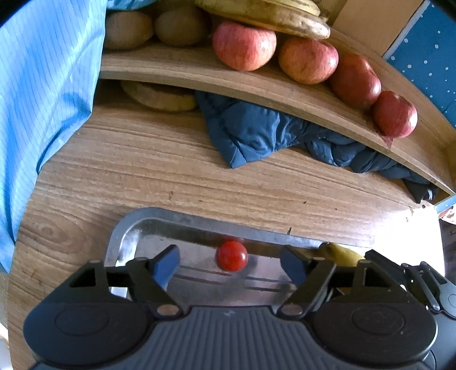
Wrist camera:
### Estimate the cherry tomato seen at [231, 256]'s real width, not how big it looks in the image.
That'd be about 0.03 metres.

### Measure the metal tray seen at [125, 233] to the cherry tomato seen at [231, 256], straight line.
Around 0.09 metres.

